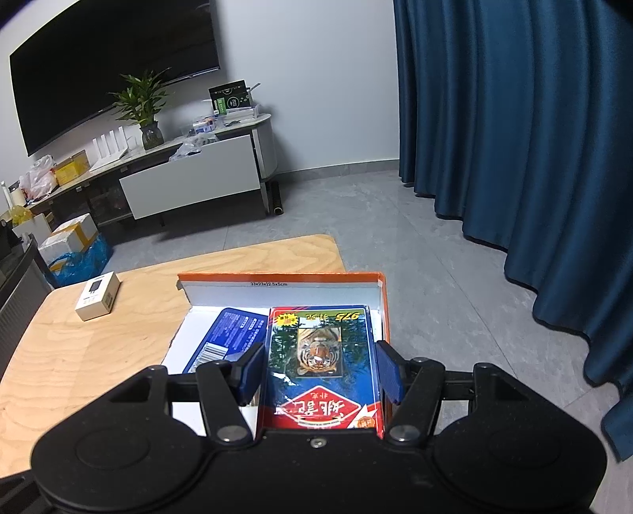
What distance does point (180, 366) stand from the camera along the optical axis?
0.866 feet

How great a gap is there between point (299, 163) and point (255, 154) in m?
0.48

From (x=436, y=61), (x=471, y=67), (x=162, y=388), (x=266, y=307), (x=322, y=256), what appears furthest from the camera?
(x=436, y=61)

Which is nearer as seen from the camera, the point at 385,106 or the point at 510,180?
the point at 510,180

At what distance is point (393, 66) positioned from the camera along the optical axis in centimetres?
119.7

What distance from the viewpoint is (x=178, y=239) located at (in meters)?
1.27

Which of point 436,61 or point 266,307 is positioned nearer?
point 266,307

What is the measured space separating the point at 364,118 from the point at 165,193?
1.06 m

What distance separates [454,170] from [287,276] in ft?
3.33

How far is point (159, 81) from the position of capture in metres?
0.98

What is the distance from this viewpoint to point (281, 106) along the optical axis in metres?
1.31

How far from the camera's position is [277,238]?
1.18 metres

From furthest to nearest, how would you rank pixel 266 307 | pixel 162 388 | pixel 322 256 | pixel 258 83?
pixel 258 83
pixel 322 256
pixel 266 307
pixel 162 388

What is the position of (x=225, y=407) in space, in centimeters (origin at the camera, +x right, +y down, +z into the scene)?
(-2.4, 3.2, 6.6)

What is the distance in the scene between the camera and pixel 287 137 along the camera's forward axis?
1429 millimetres

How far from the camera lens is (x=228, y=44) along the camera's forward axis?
3.447 ft

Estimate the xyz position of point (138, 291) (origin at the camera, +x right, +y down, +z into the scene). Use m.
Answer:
(-0.263, 0.020, 0.370)

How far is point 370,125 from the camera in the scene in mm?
1425

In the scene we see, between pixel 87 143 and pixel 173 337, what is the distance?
1.67 meters

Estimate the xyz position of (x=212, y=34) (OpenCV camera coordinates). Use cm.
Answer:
(-50.6, -114.7, 96.3)

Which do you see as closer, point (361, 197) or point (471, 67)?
point (471, 67)

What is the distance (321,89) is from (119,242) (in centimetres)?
134.7

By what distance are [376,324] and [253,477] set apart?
0.21 meters
